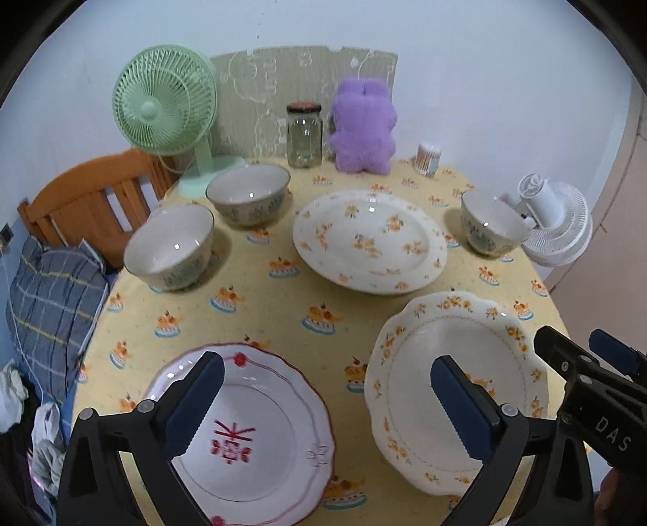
Let me know the depth of the red motif at pixel (x=232, y=434). In cm, please. Answer: 18.1
Depth comparison between point (x=292, y=90) and point (x=118, y=357): which is farther? Answer: point (x=292, y=90)
Which object, point (x=189, y=129) or point (x=220, y=470), has more distance to the camera? Answer: point (x=189, y=129)
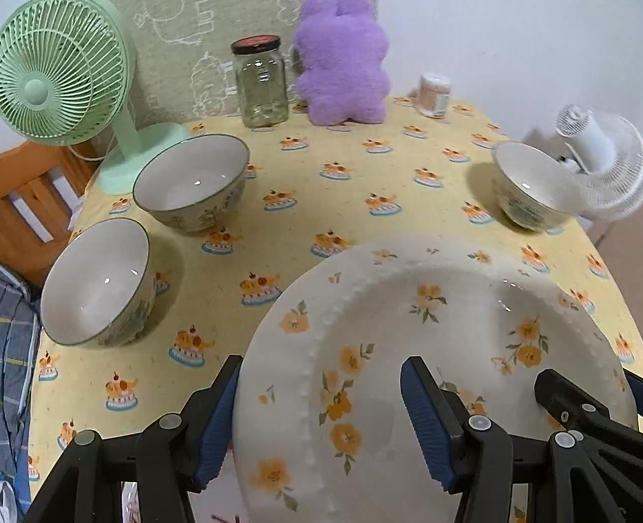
Let me know the depth of point (x=395, y=457). In cm, please. Answer: 11.3
Depth comparison between the jar at pixel (x=262, y=81) and the small tub at pixel (x=433, y=94): which is farther? Answer: small tub
Which object, the purple plush at pixel (x=344, y=61) or point (x=341, y=301), has more distance to the camera? Answer: purple plush at pixel (x=344, y=61)
